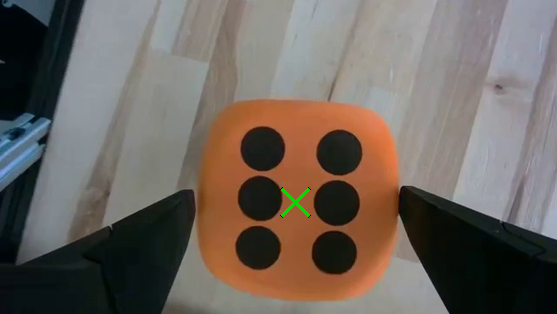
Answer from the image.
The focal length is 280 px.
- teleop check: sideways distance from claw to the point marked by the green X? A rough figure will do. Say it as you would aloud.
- left three millimetres
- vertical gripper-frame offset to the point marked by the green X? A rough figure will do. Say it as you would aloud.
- up one millimetre
